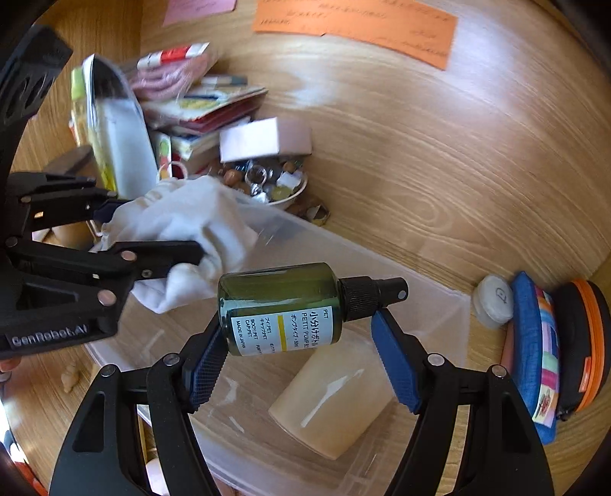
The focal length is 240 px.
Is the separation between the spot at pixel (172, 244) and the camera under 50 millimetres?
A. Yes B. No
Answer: B
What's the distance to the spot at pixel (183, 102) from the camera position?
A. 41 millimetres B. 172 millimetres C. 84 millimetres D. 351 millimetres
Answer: B
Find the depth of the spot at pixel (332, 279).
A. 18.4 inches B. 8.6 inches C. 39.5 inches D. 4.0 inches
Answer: D
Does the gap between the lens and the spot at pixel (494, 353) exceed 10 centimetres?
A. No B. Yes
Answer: B
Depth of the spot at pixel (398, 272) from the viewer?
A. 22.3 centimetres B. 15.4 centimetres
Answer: B
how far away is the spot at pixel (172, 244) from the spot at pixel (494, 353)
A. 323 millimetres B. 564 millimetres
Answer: A
